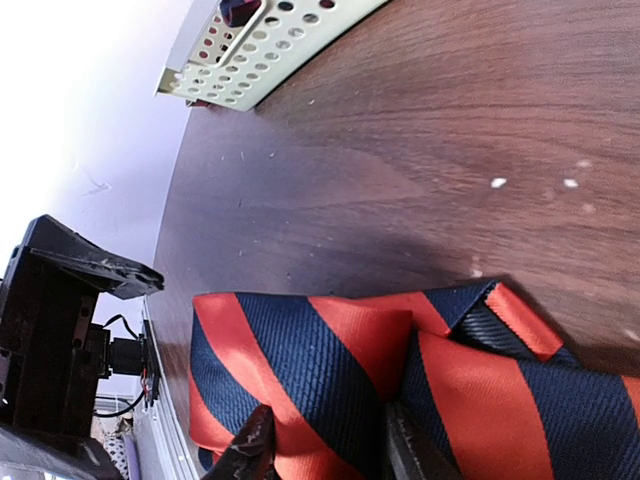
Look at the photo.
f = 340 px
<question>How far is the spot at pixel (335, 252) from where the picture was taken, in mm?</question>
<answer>About 141 millimetres from the camera.</answer>
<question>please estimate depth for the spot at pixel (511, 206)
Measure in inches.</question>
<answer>Depth: 3.2 inches.</answer>
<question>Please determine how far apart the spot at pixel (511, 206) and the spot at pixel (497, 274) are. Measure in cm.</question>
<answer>Around 1.8 centimetres.</answer>
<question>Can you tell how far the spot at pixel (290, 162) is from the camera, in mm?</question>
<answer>I'd estimate 192 millimetres.</answer>
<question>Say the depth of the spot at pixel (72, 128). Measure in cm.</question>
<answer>Maybe 52.8 centimetres.</answer>
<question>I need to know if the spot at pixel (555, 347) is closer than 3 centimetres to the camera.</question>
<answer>nope</answer>
